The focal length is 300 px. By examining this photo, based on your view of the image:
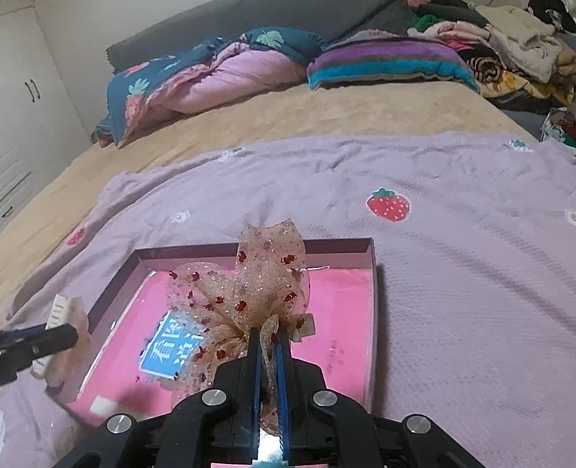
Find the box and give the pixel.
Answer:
(372, 294)

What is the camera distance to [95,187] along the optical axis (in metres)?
0.830

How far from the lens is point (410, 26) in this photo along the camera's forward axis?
1.418 meters

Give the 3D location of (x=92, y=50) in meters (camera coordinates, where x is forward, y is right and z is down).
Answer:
(1.795, -1.571, -1.599)

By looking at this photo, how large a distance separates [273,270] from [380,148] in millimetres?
443

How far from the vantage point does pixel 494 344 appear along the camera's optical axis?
0.646ft

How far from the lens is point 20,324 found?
1.129ft

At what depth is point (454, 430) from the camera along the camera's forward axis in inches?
6.12

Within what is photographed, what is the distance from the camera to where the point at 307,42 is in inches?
41.98

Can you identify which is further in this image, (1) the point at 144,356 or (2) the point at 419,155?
(2) the point at 419,155

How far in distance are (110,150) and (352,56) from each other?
112.1 centimetres

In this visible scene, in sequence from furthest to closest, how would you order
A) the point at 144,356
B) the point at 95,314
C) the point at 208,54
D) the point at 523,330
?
the point at 208,54
the point at 95,314
the point at 144,356
the point at 523,330

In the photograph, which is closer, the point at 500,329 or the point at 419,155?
the point at 500,329

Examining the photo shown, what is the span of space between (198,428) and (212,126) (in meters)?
0.993

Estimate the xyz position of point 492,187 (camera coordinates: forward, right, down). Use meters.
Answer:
(0.356, 0.291, -0.072)

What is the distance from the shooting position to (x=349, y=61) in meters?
0.936

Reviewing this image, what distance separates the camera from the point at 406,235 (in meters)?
0.321

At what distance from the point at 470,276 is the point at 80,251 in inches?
24.14
